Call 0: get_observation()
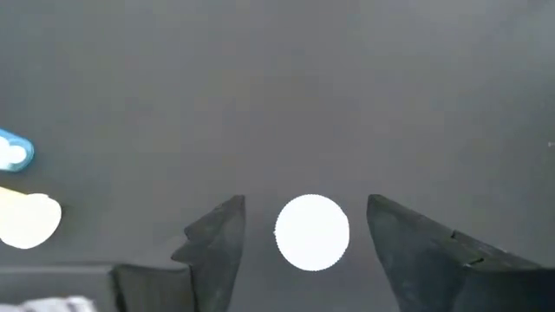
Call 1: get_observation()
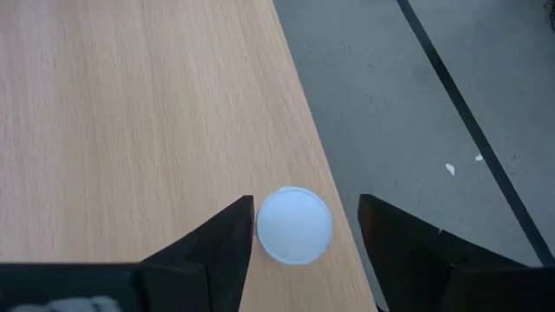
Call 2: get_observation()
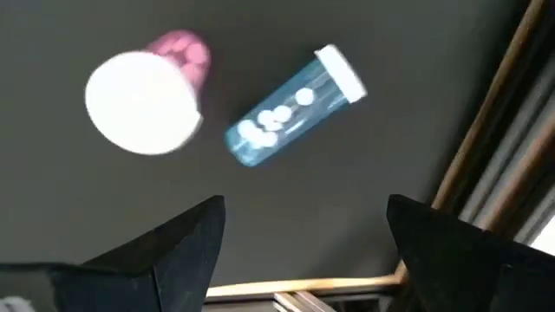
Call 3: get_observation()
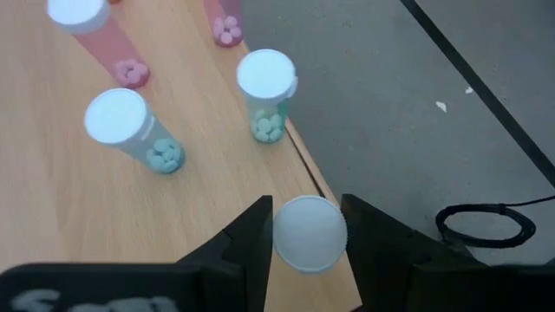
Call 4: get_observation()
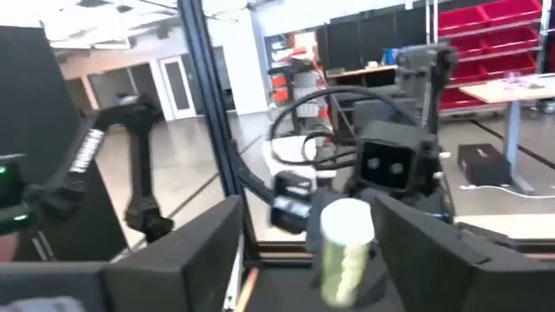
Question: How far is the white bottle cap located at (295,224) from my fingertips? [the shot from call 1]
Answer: approximately 1.0 centimeters

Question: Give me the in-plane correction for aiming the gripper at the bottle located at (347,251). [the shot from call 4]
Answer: right by 2.6 centimeters, down by 4.2 centimeters

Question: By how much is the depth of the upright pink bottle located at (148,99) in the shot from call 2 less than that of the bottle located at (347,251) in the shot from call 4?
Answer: 7.0 centimeters

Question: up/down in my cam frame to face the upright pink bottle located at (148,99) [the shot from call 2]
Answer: up

